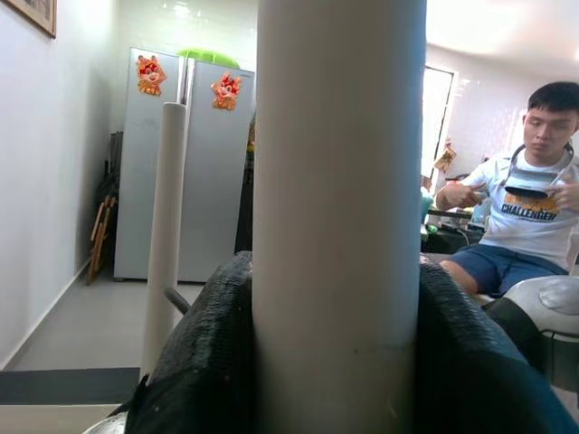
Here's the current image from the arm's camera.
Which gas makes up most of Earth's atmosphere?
Nitrogen
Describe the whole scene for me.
A thick pale cylinder fills the middle of the view, with dark gripper parts around its lower end and a thinner pale pole to its left. Behind it is a bright, white-walled room with a grey two-door fridge on the left. On the right, a young man in a white t-shirt and dark blue shorts is sitting with both hands raised in front of him.
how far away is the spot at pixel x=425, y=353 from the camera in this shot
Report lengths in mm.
66 mm.
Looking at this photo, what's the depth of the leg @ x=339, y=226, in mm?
61 mm.
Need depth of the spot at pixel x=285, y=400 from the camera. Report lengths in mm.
65 mm.
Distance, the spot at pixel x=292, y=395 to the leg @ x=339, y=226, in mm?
31 mm.
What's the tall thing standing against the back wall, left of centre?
It's a grey two-door fridge with red and orange cartoon decorations on its doors.
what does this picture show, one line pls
A close-up of a pale cylindrical post at a gripper, in a home-like room with a fridge and a seated young man behind.
